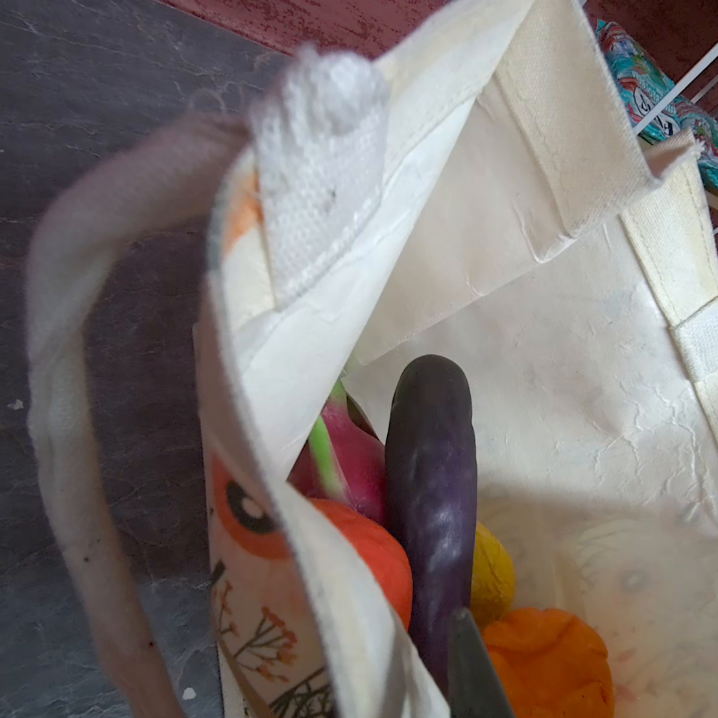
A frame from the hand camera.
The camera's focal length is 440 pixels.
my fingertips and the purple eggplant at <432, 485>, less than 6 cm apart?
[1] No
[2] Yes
[1] No
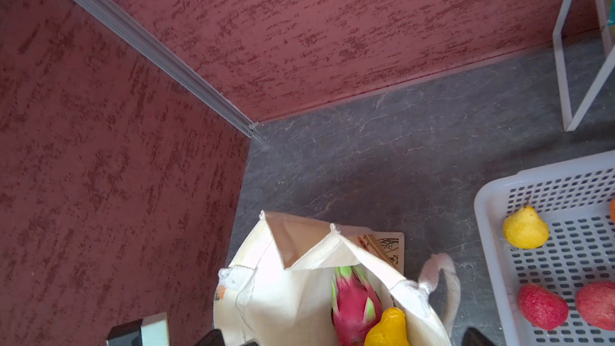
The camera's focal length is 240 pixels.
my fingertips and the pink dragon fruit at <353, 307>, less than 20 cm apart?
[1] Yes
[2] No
[2] No
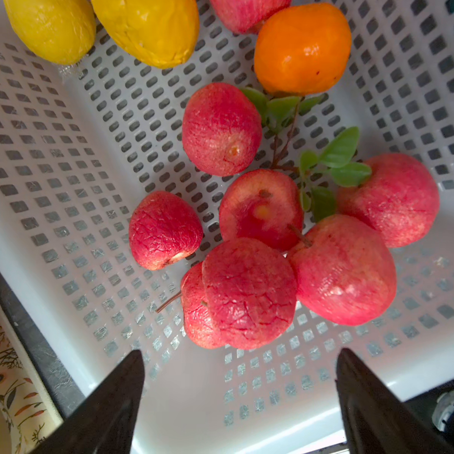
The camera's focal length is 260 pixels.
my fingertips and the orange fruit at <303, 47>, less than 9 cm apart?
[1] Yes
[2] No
[2] No
